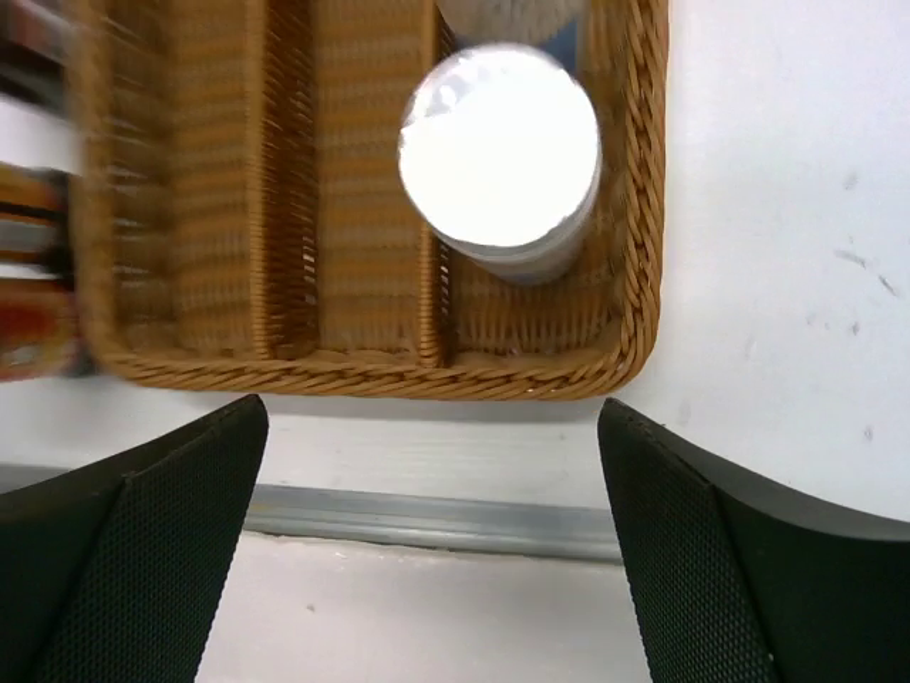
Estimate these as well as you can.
Q1. tcp to the grey-lidded jar seen at (501,135) along the approach axis, how far
Give it in millimetres.
A1. ~61 millimeters

Q2. is the gripper right of the wicker tray seen at (258,255)
Return a boolean.
A2. true

Q3. What lateral offset do the fingertips have to make up to be aligned with the grey-lidded jar seen at (501,135) (millimetres)?
A3. right 18 millimeters

